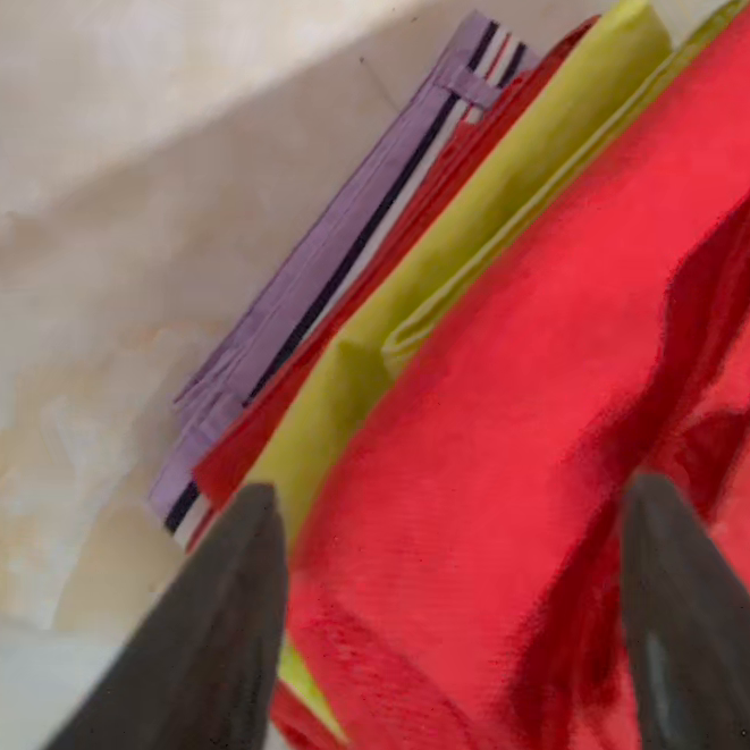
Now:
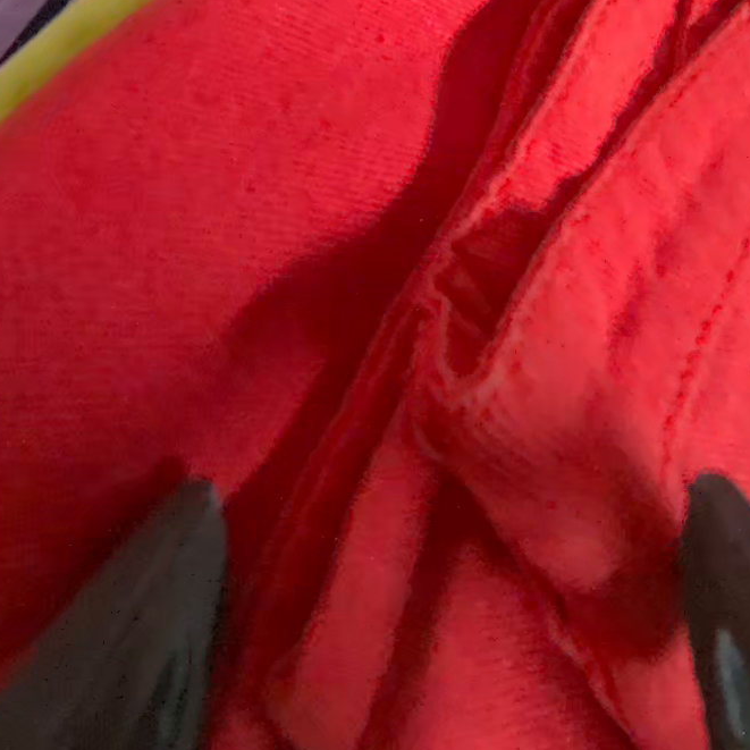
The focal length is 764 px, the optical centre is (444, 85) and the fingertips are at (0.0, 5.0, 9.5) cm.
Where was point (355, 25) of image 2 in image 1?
[610, 272]
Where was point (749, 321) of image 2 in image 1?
out of view
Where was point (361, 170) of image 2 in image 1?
[617, 374]
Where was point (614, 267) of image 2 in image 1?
out of view
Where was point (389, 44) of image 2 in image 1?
[632, 284]
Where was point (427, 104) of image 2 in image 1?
[659, 326]
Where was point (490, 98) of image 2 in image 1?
[701, 325]
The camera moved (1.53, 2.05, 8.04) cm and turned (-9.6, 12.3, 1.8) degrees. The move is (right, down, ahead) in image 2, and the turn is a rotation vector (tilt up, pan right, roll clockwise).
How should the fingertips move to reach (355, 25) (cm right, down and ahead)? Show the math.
In image 1: (610, 272)
Lens distortion: small, but non-square pixels can throw off triangulation
Depth by eye ~ 12.6 cm
Right of the camera = (x - centre x) * depth / focal length = (355 - 444) * 12.6 / 764 = -1.5 cm
Down from the camera = (y - centre y) * depth / focal length = (25 - 85) * 12.6 / 764 = -1.0 cm
From the fingertips = (right, down, depth) - fingertips = (-1.5, -1.0, 12.6) - (0.0, 5.0, 9.5) = (-1.5, -6.0, 3.1) cm
Between the fingers? no
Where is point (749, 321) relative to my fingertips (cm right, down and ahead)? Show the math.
In image 1: out of view, so can't triangulate
Depth by eye ~ 13.3 cm
Right of the camera ~ 5.3 cm
Down from the camera ~ 3.9 cm
From the fingertips = (right, down, depth) - fingertips = (5.3, 3.9, 13.3) - (0.0, 5.0, 9.5) = (5.3, -1.1, 3.8) cm
Between the fingers? no
